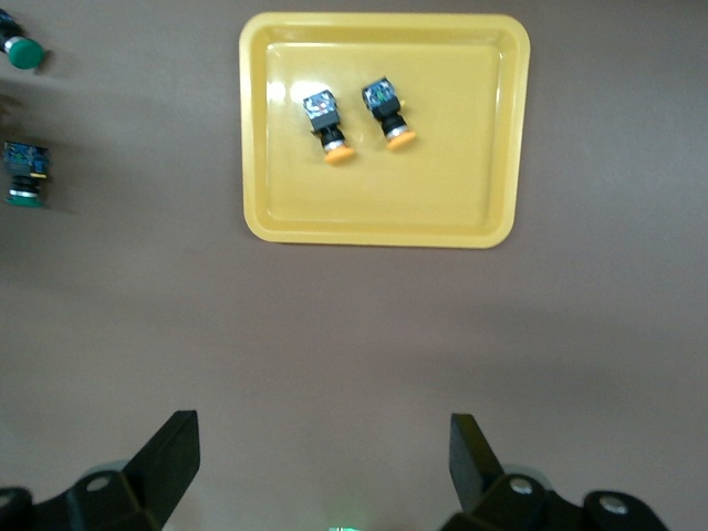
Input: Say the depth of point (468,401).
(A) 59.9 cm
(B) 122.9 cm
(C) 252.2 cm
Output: A
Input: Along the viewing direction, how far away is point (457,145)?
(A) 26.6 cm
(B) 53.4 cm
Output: B
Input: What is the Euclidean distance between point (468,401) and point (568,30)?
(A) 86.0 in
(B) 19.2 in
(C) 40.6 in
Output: B
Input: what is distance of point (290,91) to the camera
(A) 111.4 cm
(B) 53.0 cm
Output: B
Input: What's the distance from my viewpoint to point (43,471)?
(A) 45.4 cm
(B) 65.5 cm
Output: B
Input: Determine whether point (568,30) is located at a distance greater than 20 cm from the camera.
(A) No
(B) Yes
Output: B
